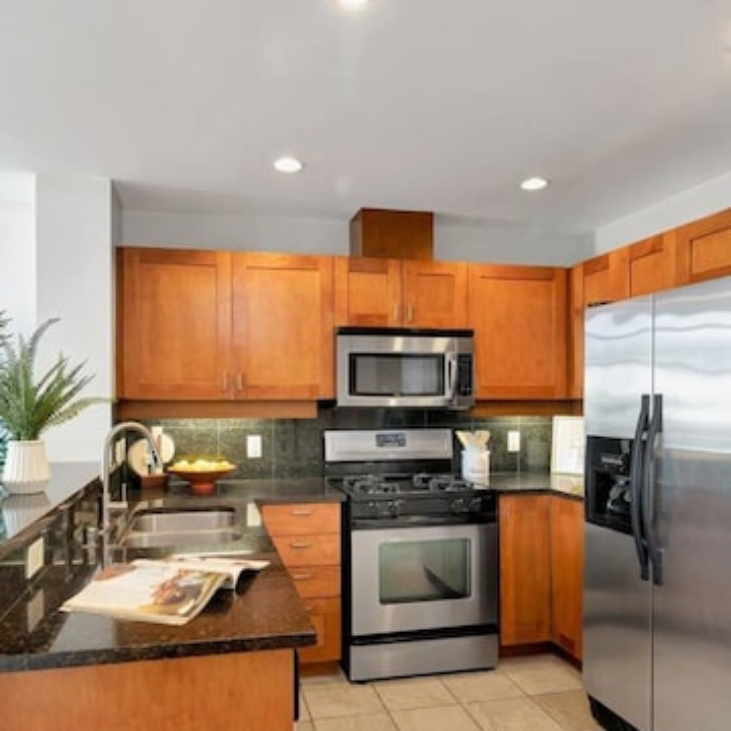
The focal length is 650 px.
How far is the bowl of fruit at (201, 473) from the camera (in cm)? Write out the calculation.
Opposite edges: (167, 468), (234, 468)
Physical size ≈ 34.9 cm
Size in the image = 234 - 167 = 67 px
Distance from the camera = focal length × physical size / size in the image = 650 × 34.9 / 67 = 338.6 cm
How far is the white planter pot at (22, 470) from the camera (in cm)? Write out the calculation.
Opposite edges: (25, 440), (25, 495)
Physical size ≈ 16.4 cm
Size in the image = 495 - 440 = 55 px
Distance from the camera = focal length × physical size / size in the image = 650 × 16.4 / 55 = 193.8 cm
